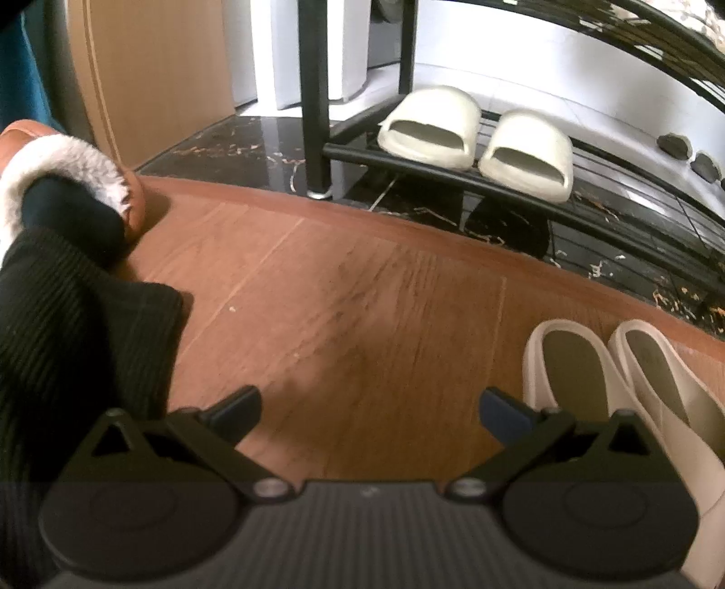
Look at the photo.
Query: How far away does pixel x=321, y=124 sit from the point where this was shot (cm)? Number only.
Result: 27.7
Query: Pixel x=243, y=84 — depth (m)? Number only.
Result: 0.573
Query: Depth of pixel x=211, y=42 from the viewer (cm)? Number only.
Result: 42.4
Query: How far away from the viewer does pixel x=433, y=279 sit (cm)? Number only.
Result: 25.5
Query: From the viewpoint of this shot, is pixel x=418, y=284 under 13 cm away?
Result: no
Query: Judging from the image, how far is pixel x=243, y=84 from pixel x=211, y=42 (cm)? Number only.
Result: 15.1
